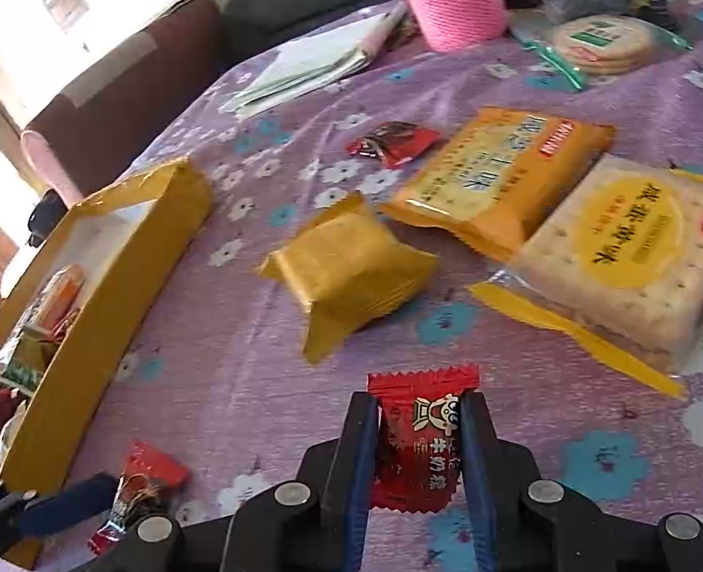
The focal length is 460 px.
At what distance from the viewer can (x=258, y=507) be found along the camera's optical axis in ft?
0.251

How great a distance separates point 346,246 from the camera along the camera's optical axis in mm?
191

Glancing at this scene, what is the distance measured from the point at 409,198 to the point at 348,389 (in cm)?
9.5

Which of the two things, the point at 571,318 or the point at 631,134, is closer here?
the point at 571,318

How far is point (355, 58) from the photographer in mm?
398

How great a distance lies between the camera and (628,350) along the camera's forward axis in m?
0.120

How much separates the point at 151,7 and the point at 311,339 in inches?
90.74

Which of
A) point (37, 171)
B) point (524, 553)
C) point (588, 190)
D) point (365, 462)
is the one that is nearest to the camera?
point (524, 553)

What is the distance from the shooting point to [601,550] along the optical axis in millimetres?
57

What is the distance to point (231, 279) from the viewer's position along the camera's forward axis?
267 millimetres

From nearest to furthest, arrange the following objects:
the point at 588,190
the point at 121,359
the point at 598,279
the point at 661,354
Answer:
1. the point at 661,354
2. the point at 598,279
3. the point at 588,190
4. the point at 121,359

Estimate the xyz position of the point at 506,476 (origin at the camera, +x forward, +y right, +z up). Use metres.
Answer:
(0.084, 0.031, -0.039)

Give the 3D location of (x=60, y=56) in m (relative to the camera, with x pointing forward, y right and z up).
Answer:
(2.116, -1.817, 1.361)

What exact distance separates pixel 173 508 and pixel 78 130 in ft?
4.685

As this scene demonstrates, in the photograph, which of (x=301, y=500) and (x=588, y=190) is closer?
(x=301, y=500)

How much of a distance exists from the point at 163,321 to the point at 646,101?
0.317m

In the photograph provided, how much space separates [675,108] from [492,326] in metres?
0.164

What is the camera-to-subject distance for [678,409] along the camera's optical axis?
11.1 cm

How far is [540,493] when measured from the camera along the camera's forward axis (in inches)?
2.96

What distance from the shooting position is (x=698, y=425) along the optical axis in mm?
105

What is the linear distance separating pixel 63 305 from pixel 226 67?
154.8cm

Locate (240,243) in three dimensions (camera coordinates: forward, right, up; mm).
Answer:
(291, -72, 27)

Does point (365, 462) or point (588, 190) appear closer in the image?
point (365, 462)
